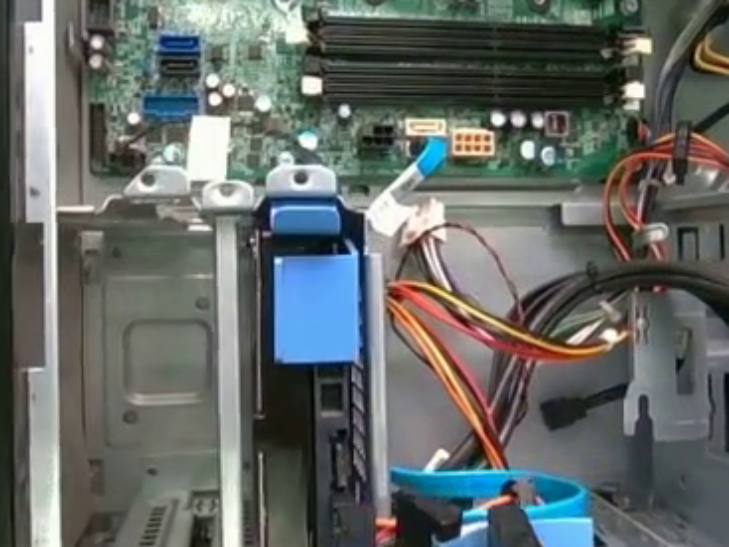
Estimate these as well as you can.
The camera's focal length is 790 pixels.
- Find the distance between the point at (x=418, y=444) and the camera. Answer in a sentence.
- The point at (x=418, y=444) sits 13.9 in from the camera.
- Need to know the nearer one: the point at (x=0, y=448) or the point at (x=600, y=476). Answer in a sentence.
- Weighing the point at (x=0, y=448) against the point at (x=600, y=476) for camera distance, the nearer is the point at (x=0, y=448).
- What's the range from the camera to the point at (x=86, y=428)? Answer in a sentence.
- The point at (x=86, y=428) appears at a camera distance of 13.2 in.
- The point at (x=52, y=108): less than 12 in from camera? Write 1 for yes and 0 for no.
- 1
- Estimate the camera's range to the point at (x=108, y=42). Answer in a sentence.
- Measured from the camera, the point at (x=108, y=42) is 12.5 in away.
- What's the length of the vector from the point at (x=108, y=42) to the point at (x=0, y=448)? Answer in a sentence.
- In the real scene, the point at (x=108, y=42) and the point at (x=0, y=448) are separated by 7.8 in, point to point.
